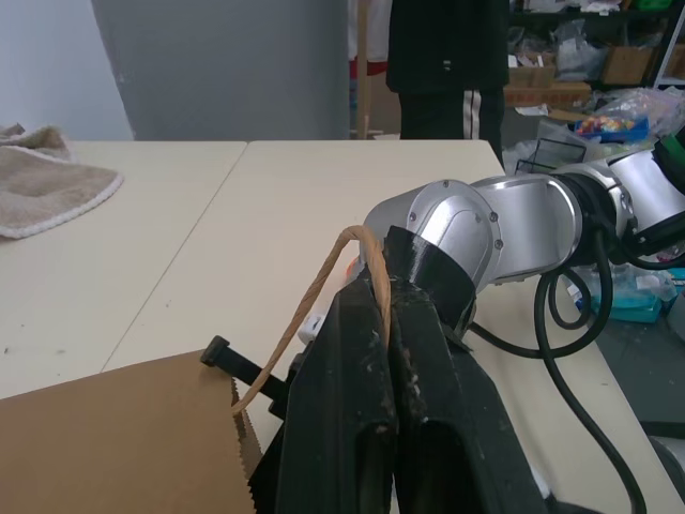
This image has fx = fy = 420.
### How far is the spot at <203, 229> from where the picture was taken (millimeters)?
500 mm

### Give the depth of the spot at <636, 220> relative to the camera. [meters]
0.256 m

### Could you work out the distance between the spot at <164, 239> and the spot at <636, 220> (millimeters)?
446 mm

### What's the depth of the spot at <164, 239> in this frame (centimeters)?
48.9 cm

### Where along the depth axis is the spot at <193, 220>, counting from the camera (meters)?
0.520 m

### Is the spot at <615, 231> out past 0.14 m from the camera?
yes

